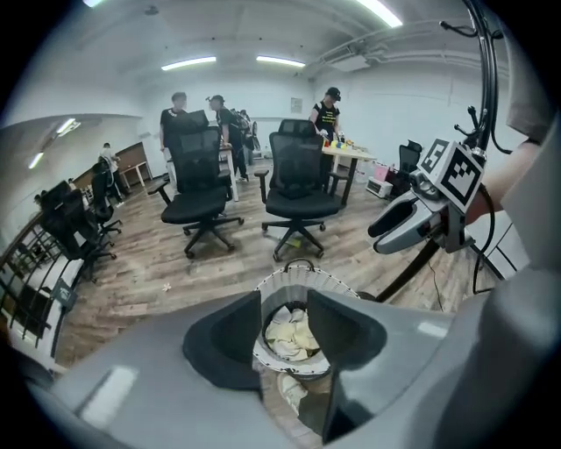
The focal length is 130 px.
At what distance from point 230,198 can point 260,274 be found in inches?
26.83

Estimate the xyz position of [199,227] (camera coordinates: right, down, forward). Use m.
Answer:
(-0.817, 0.002, 1.176)

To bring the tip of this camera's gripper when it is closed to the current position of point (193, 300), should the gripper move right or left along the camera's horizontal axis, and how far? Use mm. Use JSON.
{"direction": "left", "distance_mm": 619}

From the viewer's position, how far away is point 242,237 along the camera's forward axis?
4.094 feet

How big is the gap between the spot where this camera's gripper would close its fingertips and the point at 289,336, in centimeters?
62.6

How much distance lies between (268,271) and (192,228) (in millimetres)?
921

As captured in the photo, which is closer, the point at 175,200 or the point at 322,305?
the point at 322,305

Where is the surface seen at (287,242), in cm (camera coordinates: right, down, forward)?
(4.3, 13.7, 117.8)

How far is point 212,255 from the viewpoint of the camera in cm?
105.9

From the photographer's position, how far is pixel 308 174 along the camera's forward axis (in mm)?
1152

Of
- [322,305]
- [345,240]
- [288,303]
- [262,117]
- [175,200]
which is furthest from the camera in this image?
[262,117]

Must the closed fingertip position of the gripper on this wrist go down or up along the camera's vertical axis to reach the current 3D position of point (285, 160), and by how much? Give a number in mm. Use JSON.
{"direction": "up", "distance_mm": 658}

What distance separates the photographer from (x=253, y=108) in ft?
10.574

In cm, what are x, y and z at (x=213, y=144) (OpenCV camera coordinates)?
(-60.0, -72.6, 96.2)

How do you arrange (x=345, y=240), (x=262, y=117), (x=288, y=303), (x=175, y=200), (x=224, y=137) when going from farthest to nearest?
(x=262, y=117)
(x=224, y=137)
(x=345, y=240)
(x=175, y=200)
(x=288, y=303)

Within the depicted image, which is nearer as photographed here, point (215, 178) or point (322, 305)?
point (322, 305)

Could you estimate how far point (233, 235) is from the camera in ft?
4.146

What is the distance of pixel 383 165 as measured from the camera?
89.41 inches

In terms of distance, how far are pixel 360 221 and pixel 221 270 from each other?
1596mm

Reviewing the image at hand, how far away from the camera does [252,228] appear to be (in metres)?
1.361

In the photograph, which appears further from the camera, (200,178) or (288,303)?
(200,178)

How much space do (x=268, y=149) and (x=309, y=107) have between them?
2.204 m

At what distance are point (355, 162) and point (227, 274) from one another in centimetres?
181.9

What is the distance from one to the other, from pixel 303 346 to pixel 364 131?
3.986 metres

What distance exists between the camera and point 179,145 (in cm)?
86.2

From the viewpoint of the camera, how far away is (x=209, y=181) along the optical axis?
109.1 cm

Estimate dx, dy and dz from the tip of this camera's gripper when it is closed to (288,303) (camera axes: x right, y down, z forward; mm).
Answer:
(28, 367, 555)
